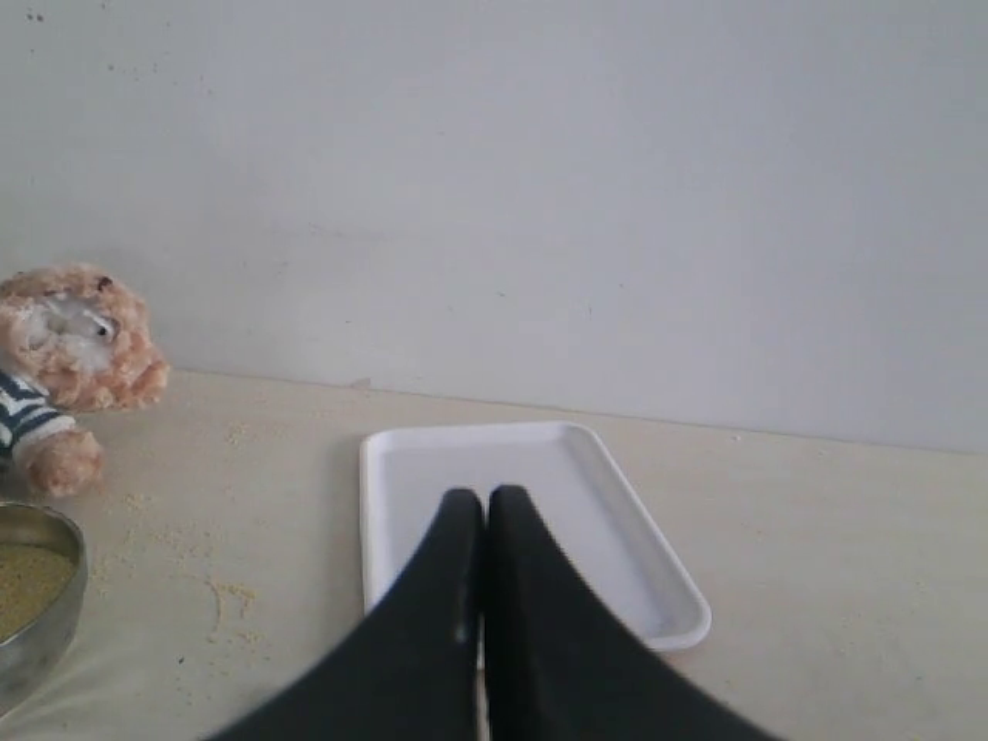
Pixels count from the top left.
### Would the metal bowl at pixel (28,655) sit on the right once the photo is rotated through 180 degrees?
yes

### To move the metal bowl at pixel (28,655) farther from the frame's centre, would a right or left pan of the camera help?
right

